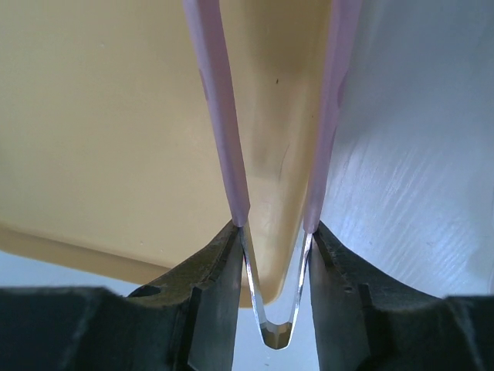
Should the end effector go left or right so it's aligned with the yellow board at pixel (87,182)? left
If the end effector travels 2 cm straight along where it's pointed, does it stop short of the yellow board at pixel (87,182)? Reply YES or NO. YES
